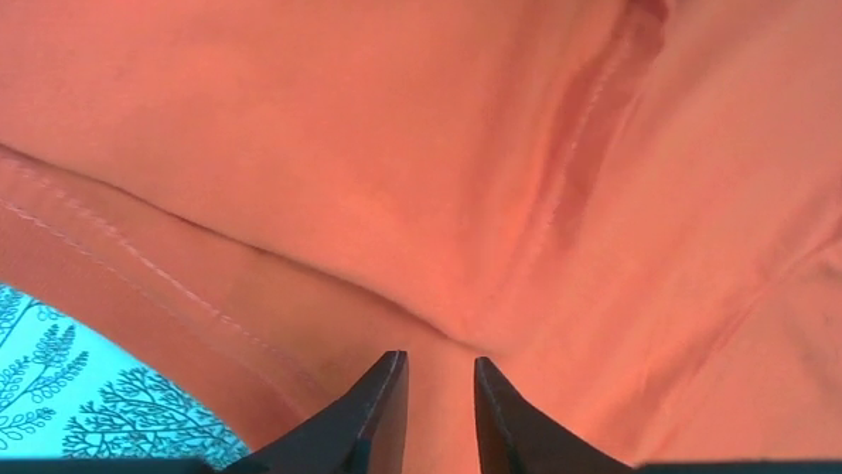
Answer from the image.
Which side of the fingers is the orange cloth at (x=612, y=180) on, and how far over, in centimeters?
5.9 centimetres right.
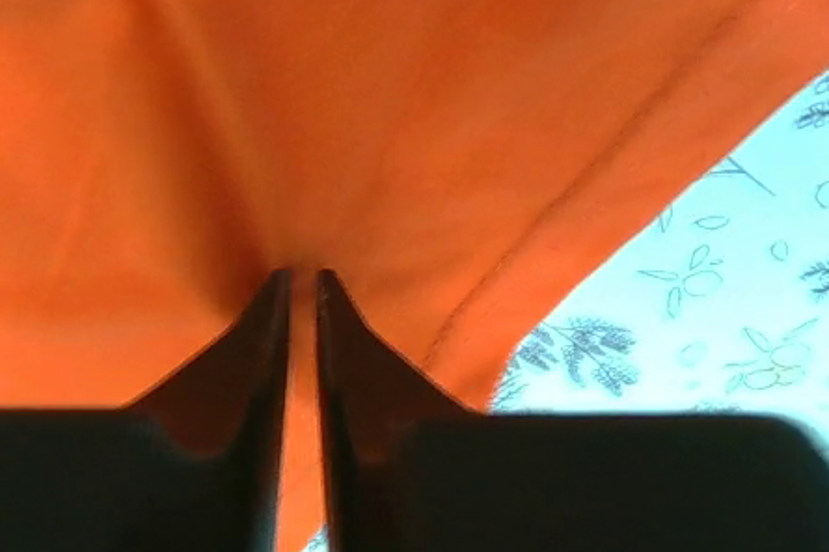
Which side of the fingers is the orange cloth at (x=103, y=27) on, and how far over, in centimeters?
3.1 centimetres left.
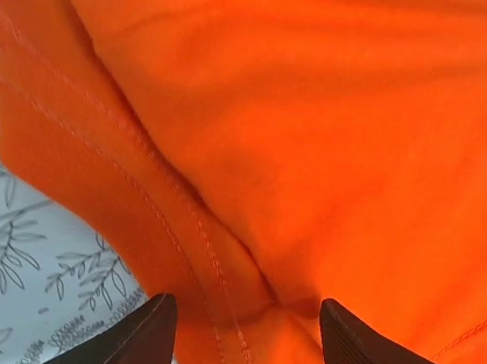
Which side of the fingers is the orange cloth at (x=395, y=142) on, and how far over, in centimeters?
4.7 centimetres right.
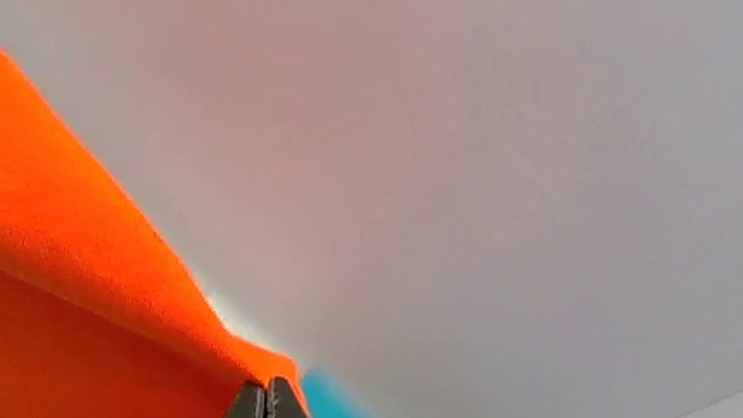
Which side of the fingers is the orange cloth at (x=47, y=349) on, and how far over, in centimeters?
4.9 centimetres left.
